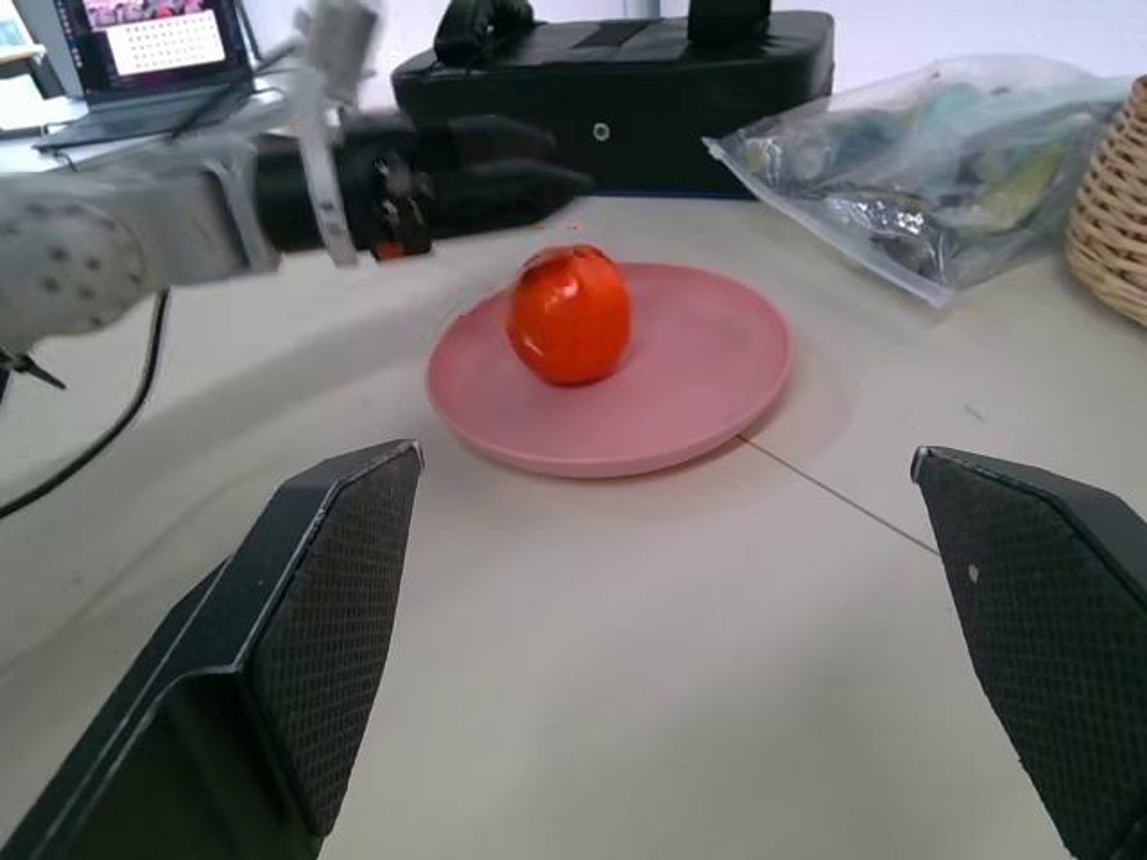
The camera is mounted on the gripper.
Edge to edge, the fruit spans 6.7 cm.
The distance between the camera and the plate comes out to 40.7 cm.
